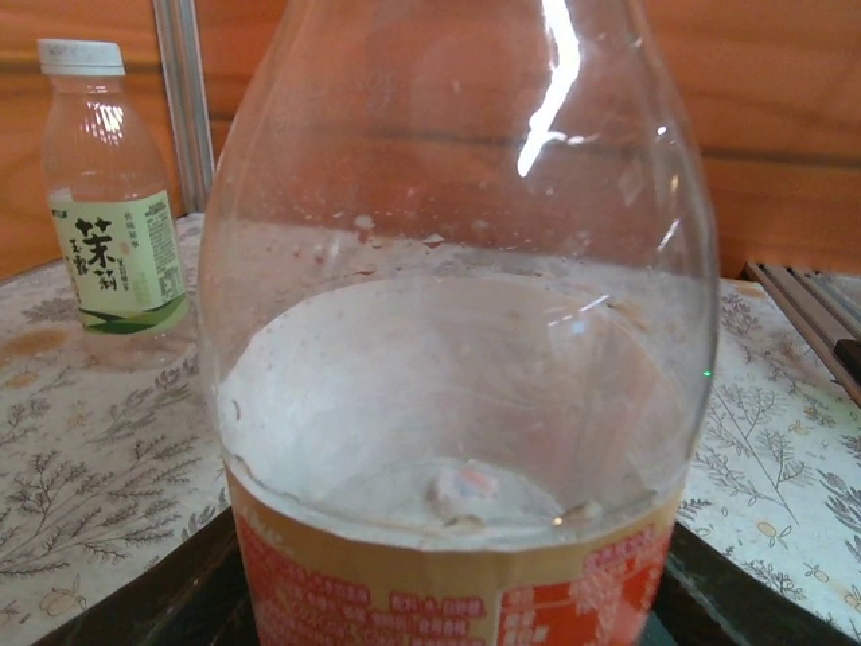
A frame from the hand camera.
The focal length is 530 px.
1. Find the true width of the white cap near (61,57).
Around 2cm, I'd say.
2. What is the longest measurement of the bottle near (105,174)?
around 20cm
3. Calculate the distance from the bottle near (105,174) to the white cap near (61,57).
6cm or so.
